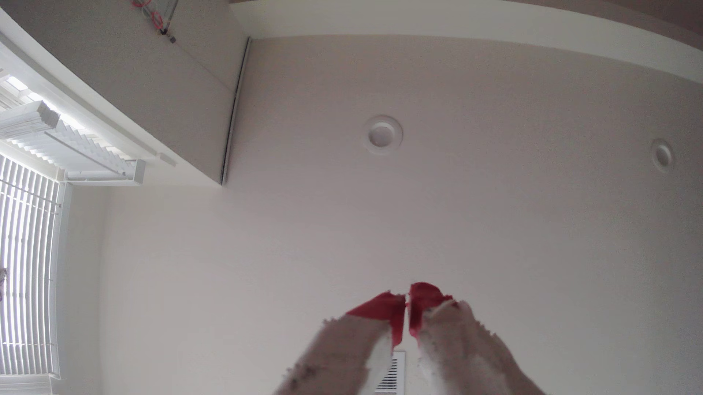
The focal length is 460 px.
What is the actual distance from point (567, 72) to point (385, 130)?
2.111ft

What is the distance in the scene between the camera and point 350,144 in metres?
1.263

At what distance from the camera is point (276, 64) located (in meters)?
1.356

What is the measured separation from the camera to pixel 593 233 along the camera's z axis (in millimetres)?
1146

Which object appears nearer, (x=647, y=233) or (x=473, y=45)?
(x=647, y=233)

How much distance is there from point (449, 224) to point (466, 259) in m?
0.104

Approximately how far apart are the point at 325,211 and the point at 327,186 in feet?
0.231

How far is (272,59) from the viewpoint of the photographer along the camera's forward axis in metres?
1.363

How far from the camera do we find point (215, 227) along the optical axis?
48.29 inches

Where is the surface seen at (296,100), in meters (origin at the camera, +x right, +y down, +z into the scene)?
(-0.219, -0.318, 1.314)

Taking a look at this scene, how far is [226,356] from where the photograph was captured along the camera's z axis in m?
1.125

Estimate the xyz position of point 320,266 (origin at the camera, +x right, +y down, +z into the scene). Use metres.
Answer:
(-0.127, 0.157, 1.176)

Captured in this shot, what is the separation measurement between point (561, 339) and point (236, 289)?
0.899 metres

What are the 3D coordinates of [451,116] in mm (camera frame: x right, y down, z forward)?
(236, -261, 1267)

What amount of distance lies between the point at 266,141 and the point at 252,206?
199 millimetres

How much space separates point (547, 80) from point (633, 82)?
0.369 m

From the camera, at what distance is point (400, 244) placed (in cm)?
117.8

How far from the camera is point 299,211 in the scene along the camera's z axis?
1.221 meters

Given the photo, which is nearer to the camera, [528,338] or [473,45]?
[528,338]

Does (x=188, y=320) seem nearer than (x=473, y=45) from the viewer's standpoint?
Yes

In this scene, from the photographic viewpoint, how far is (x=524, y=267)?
3.730ft
